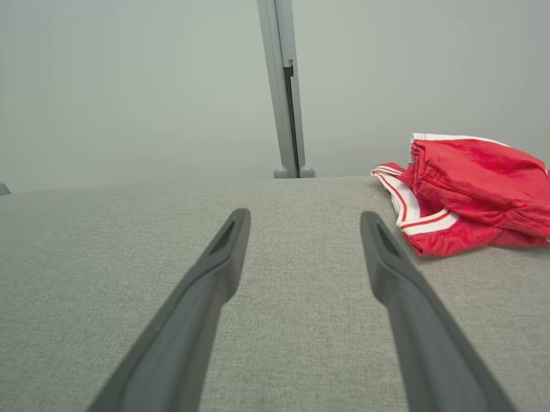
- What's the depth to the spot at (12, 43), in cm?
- 71.3 cm
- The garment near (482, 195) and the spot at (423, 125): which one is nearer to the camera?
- The garment near (482, 195)
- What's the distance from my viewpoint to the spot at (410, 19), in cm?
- 50.7 cm
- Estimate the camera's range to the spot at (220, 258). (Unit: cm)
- 8.3 cm
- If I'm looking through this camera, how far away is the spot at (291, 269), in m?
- 0.274 m
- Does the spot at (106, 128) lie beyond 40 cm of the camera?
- Yes
